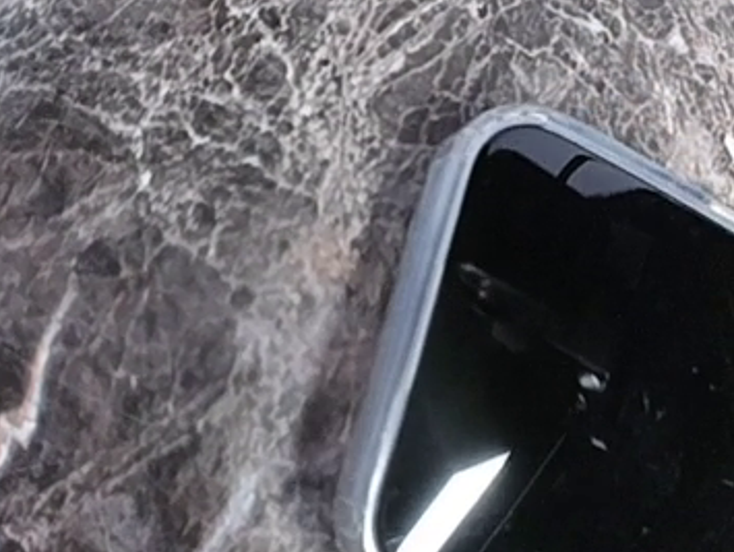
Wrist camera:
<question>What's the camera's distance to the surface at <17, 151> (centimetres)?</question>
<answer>9</answer>
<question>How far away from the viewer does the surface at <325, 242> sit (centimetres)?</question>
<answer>10</answer>
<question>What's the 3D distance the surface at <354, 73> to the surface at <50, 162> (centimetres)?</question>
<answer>5</answer>
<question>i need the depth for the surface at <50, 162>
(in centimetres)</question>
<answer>9</answer>
